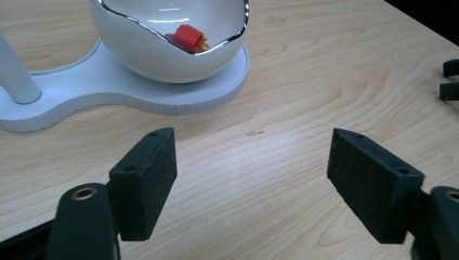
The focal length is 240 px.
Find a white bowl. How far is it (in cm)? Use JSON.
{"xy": [135, 23], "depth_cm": 15.8}
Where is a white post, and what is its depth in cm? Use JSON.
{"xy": [16, 81], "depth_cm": 18.0}
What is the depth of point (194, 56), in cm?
18.0
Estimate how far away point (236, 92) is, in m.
0.256
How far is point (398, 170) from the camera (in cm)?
6.8
